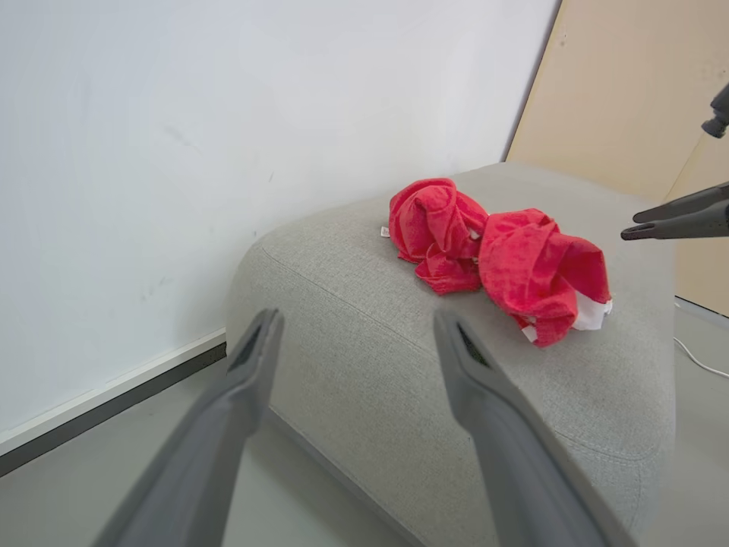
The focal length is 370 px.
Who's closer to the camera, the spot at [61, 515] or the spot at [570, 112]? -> spot at [61, 515]
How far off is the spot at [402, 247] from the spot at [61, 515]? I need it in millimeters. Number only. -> 570
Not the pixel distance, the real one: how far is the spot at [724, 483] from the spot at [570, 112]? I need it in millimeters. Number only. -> 1113
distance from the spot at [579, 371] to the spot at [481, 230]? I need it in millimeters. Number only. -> 170
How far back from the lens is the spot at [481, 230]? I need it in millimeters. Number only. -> 403
